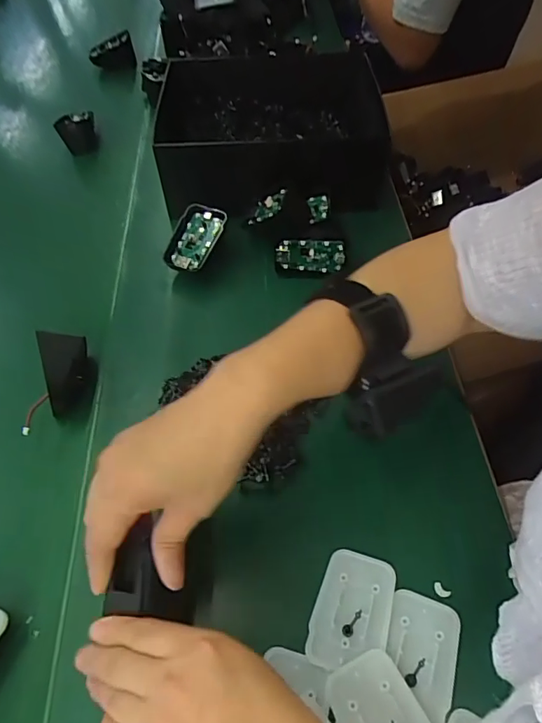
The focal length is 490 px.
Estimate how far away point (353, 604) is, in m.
0.304
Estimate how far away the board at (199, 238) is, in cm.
48.1
